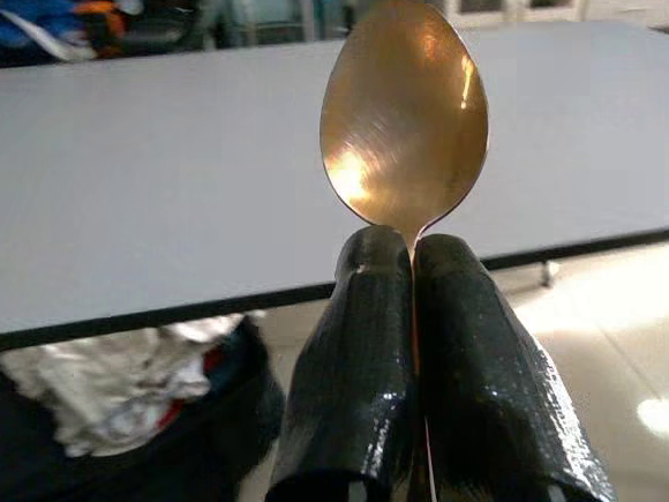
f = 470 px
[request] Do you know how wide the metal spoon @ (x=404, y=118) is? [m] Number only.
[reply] 0.046
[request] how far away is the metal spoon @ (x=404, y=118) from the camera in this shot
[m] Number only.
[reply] 0.119
